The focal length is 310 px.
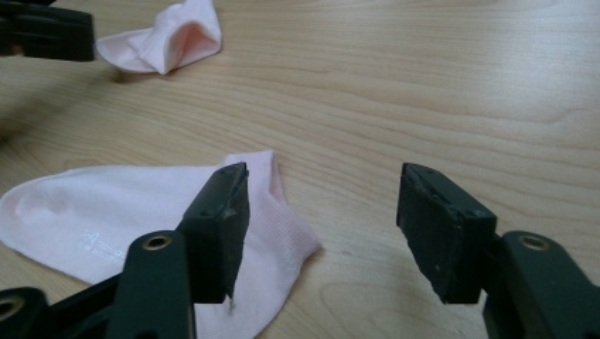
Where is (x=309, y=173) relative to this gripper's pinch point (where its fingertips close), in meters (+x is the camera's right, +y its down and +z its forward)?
(-0.004, -0.004, 0.050)

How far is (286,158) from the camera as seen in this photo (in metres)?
0.17

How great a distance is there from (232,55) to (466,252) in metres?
0.23

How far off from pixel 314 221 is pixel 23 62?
394 mm

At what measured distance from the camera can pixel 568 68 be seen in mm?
163

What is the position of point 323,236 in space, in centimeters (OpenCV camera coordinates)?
(1.1, 3.1, 14.0)

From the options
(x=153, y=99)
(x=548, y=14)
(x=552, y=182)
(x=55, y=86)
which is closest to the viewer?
(x=552, y=182)

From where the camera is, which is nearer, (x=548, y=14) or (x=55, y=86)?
(x=548, y=14)

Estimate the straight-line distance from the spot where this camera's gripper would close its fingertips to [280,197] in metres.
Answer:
0.05

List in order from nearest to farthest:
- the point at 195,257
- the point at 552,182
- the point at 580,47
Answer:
the point at 195,257
the point at 552,182
the point at 580,47

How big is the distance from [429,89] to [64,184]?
0.22 meters

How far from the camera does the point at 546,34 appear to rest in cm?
18.1

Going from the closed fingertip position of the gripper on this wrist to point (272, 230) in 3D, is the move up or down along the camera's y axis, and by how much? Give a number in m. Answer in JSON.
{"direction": "down", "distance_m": 0.021}

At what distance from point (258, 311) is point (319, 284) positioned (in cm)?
2.7

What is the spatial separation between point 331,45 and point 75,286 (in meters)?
0.21

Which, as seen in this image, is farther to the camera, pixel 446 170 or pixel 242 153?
pixel 242 153

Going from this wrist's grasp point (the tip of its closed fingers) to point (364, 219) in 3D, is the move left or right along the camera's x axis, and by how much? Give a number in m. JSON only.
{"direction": "right", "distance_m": 0.021}

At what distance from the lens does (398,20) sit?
0.22 metres

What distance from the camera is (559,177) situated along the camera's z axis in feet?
0.43

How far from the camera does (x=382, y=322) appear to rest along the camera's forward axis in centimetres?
11.5

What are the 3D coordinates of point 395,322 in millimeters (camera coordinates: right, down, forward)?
(36, 57, 114)

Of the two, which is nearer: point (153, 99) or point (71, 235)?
point (71, 235)

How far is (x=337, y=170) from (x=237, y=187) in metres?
0.08

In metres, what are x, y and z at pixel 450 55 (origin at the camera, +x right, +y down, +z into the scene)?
(0.094, -0.070, 0.189)

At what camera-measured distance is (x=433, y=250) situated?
79 mm

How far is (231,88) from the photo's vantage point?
222 mm

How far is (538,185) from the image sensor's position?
0.430ft
